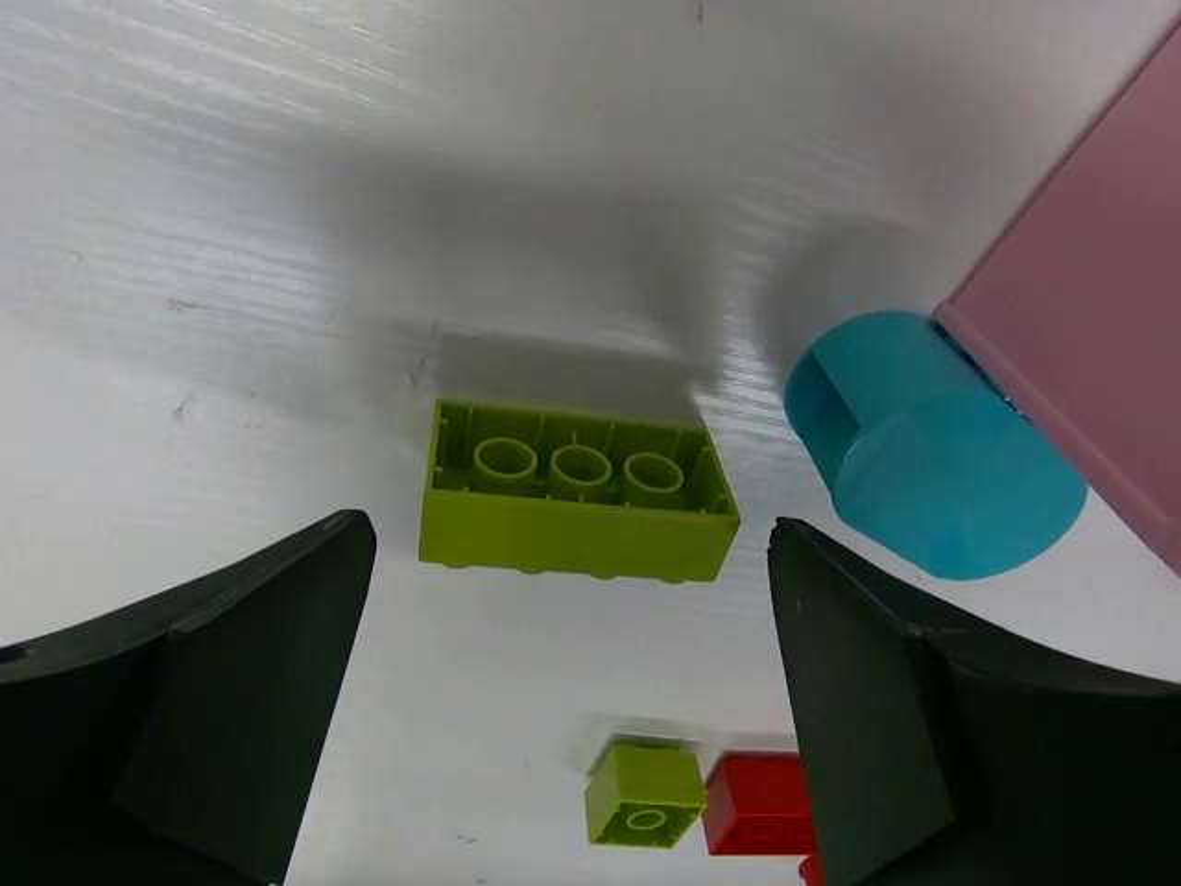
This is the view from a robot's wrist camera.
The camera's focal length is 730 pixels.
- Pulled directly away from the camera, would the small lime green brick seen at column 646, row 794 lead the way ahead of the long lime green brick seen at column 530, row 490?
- Yes.
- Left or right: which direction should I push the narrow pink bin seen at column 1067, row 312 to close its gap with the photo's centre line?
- Left.
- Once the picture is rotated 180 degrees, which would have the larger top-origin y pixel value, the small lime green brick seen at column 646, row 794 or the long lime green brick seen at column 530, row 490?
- The long lime green brick.
